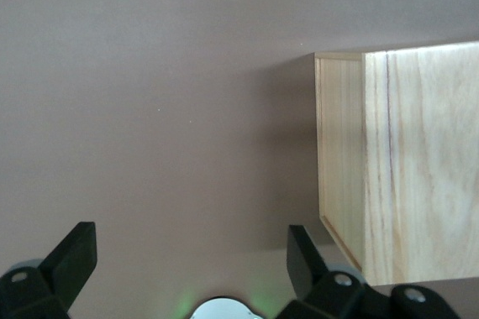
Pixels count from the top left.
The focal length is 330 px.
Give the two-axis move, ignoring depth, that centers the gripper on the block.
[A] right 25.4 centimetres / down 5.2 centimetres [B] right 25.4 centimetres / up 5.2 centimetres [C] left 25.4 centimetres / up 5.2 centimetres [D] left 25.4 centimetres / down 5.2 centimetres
B

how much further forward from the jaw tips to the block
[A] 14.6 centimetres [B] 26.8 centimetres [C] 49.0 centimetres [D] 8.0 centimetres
B

